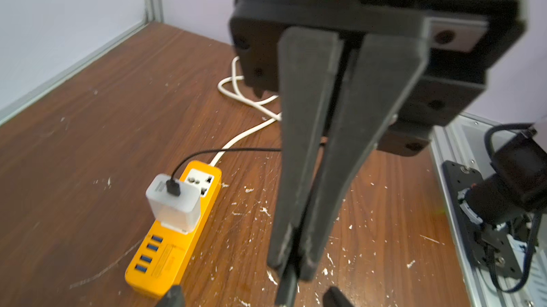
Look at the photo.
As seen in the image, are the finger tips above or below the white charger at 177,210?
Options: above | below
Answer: below
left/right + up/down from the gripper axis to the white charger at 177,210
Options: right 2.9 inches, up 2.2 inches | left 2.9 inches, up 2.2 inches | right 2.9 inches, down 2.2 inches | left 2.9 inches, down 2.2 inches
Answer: left 2.9 inches, down 2.2 inches
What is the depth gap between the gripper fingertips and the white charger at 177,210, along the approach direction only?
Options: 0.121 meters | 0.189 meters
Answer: 0.121 meters
